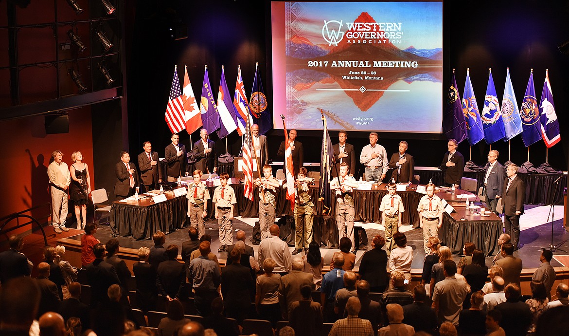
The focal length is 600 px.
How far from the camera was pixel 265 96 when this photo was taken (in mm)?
16656

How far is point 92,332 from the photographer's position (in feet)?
17.7

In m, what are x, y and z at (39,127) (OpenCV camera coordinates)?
(-5.59, -0.91, 13.76)

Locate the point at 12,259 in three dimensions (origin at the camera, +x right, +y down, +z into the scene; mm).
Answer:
(-3794, 1281, 8438)

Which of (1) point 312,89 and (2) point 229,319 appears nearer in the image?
(2) point 229,319

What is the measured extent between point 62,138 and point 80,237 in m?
3.21

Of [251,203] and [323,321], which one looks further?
[251,203]

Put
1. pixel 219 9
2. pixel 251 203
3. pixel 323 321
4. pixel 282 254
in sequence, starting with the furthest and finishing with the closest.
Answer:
pixel 219 9, pixel 251 203, pixel 282 254, pixel 323 321

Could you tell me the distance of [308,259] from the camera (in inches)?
328

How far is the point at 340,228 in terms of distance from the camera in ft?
37.6

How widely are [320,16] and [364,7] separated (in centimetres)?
118

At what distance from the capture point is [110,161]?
15.5 metres

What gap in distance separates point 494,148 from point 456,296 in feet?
30.6

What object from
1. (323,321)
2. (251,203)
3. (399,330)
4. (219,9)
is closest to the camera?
(399,330)

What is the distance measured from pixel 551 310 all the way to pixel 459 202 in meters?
9.72

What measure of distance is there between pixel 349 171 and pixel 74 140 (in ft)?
22.6

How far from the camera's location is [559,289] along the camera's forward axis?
684 centimetres

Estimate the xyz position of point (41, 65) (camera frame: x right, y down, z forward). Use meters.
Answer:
(-5.20, -2.20, 12.94)

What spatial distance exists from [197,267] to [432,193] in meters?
4.78

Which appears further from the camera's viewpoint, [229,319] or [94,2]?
[94,2]

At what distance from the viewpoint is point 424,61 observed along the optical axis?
15.4 m

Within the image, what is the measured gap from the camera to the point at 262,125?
54.1ft

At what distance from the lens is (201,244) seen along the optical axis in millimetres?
8102
